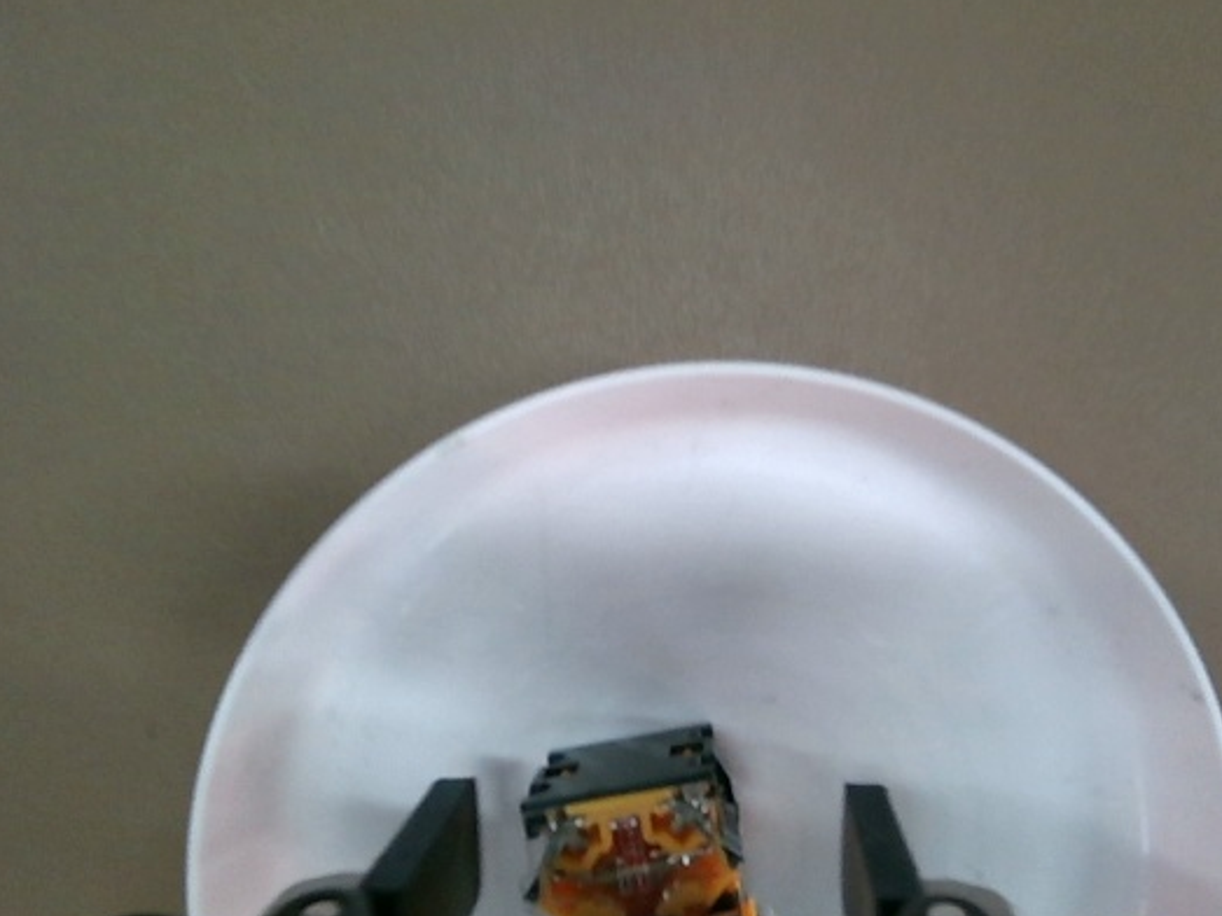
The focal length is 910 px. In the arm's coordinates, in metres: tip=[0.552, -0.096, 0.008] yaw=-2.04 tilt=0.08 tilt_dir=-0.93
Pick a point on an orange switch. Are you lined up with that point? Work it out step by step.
Orange switch: pixel (648, 872)
Where the gripper would land: (665, 828)
Offset right in the image ~ -0.003 m
Offset up in the image ~ -0.001 m
Image right, in the arm's axes = (cos(yaw), sin(yaw)) = (cos(-2.04), sin(-2.04)) = (-0.452, -0.892)
Image up, in the arm's axes = (-sin(yaw), cos(yaw)) = (0.892, -0.452)
Move = offset right * image right + offset up * image up = -0.003 * (-0.452, -0.892) + (-0.001) * (0.892, -0.452) = (0.000, 0.003) m
Target = tip + move = (0.552, -0.096) + (0.000, 0.003) = (0.552, -0.093) m
Length of the move = sqrt(0.000**2 + 0.003**2) = 0.003 m
Lined up (within 0.02 m)? 0.003 < 0.02, so yes
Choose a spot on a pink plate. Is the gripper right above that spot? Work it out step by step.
Pink plate: pixel (952, 568)
Where the gripper would land: (665, 828)
Offset right in the image ~ 0.053 m
Offset up in the image ~ 0.045 m
Image right, in the arm's axes = (cos(yaw), sin(yaw)) = (cos(-2.04), sin(-2.04)) = (-0.452, -0.892)
Image up, in the arm's axes = (-sin(yaw), cos(yaw)) = (0.892, -0.452)
Move = offset right * image right + offset up * image up = 0.053 * (-0.452, -0.892) + 0.045 * (0.892, -0.452) = (0.016, -0.068) m
Target = tip + move = (0.552, -0.096) + (0.016, -0.068) = (0.568, -0.164) m
Length of the move = sqrt(0.016**2 + (-0.068)**2) = 0.070 m
Lined up (within 0.02 m)? 0.070 >= 0.02, so no
